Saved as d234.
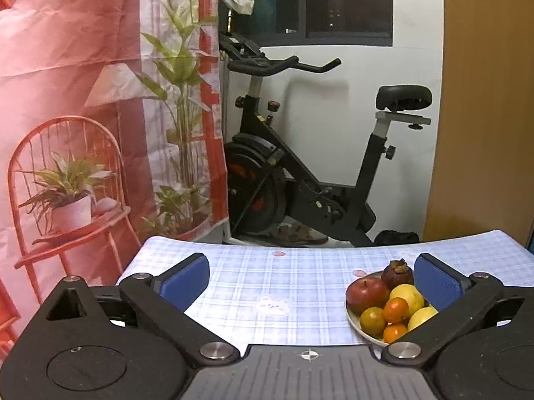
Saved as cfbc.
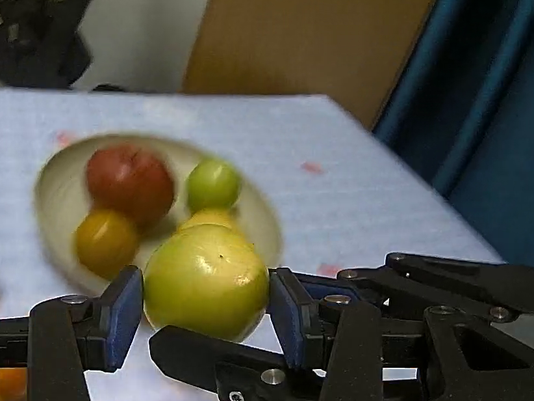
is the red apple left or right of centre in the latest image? left
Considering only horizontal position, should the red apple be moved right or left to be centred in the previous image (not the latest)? left
